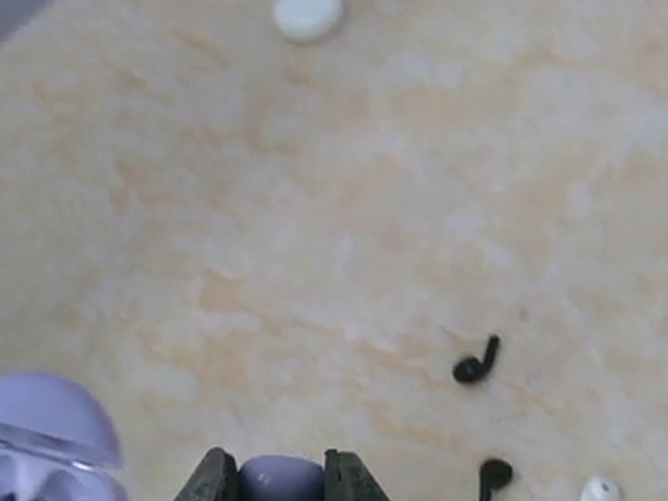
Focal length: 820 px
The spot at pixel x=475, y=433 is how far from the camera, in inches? It's roughly 16.0in from the lens.
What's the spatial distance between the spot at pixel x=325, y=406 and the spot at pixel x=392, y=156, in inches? approx 6.6in
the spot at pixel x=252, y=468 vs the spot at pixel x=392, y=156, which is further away The spot at pixel x=392, y=156 is further away.
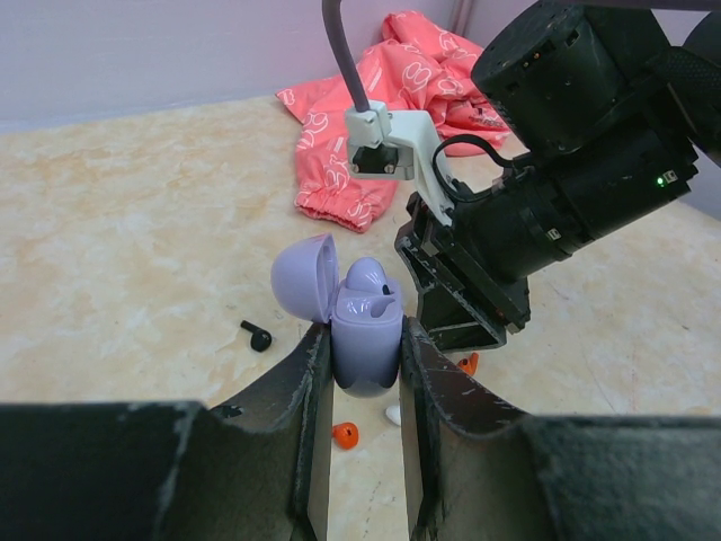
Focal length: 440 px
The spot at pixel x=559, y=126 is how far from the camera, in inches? It's roughly 7.9in from the lens.
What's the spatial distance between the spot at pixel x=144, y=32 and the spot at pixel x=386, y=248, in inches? approx 16.0in
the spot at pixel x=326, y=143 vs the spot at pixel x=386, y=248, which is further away The spot at pixel x=326, y=143 is further away.
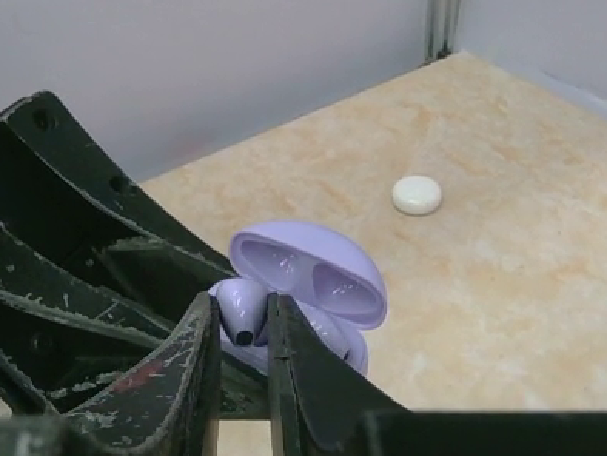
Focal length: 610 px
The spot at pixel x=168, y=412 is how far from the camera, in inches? It's roughly 3.1in from the lens.
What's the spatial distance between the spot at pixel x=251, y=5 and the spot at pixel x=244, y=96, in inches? approx 4.6in
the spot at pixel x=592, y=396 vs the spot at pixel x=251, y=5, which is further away The spot at pixel x=251, y=5 is further away.
